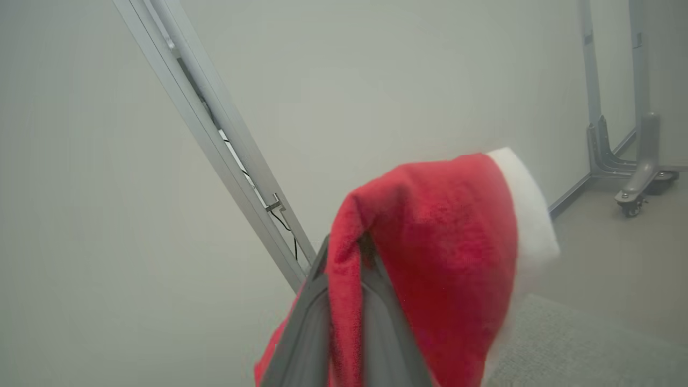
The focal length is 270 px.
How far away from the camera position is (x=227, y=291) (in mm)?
429

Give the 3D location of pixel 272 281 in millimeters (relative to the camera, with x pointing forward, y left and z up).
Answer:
(457, 122, -116)

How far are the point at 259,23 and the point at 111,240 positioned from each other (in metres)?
0.370

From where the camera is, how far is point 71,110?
315 millimetres

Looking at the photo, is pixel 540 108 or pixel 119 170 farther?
pixel 540 108

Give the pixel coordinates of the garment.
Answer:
[446,258]

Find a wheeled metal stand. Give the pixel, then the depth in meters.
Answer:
(634,177), 0.751 meters

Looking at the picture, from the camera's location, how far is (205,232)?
402 millimetres

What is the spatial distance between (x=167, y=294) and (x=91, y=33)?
35.7cm

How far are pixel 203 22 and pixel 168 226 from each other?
0.288 metres

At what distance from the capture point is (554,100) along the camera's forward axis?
0.628m

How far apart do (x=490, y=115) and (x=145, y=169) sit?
638 millimetres

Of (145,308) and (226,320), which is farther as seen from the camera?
(226,320)

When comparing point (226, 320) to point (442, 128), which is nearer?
point (226, 320)

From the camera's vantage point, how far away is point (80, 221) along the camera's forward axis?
1.109 feet

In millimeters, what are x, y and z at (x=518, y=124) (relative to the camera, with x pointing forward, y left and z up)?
(599, -400, 206)

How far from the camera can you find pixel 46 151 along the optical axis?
31.2 cm

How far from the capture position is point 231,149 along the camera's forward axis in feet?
1.305

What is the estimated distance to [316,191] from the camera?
46.1 centimetres
